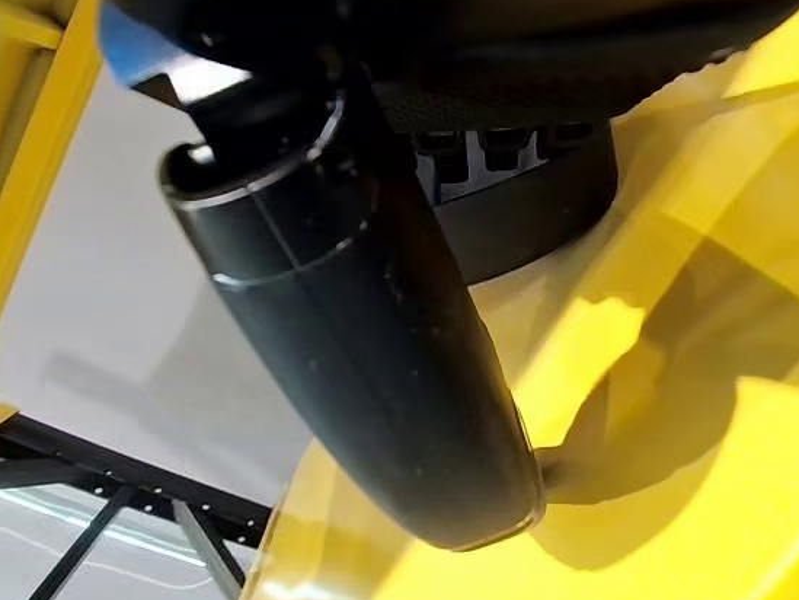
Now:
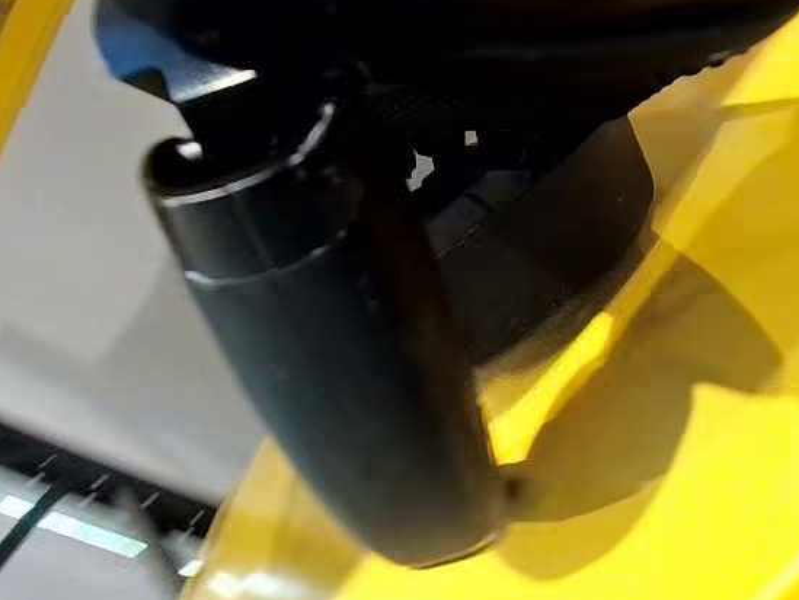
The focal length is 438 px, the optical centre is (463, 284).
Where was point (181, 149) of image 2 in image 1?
on the gripper
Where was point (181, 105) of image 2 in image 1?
on the gripper
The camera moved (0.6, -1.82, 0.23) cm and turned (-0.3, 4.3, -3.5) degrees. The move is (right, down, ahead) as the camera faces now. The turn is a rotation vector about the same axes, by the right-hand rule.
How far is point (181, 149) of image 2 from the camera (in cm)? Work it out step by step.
Same point in image 1: it moves with the camera, so can't triangulate
Estimated depth ≈ 6.1 cm
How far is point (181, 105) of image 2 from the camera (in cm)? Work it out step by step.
Same point in image 1: it moves with the camera, so can't triangulate
Estimated depth ≈ 5.6 cm
